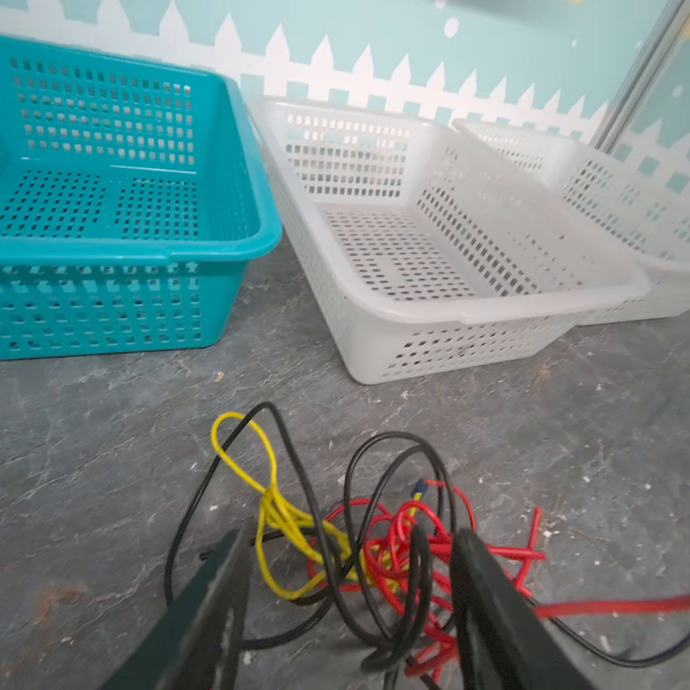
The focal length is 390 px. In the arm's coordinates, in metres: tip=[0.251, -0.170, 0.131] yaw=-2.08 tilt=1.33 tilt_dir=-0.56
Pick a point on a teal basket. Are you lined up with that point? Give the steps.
Teal basket: at (31, 204)
Where the gripper would land, going straight down: (284, 675)
Offset right in the image ≈ -0.279 m
Offset up in the image ≈ 0.319 m
Image right, in the arm's axes = (cos(yaw), sin(yaw)) = (cos(-2.08), sin(-2.08)) = (-0.487, -0.873)
Image up, in the arm's axes = (-sin(yaw), cos(yaw)) = (0.873, -0.487)
Move = offset right × image right + offset up × image up = -0.279 × (-0.487, -0.873) + 0.319 × (0.873, -0.487) = (0.414, 0.088) m
Target = tip + move = (0.251, -0.170) + (0.414, 0.088) = (0.665, -0.082) m
Length of the move = √(0.414² + 0.088²) = 0.423 m
Lined up (within 0.02 m)? 0.423 ≥ 0.02, so no
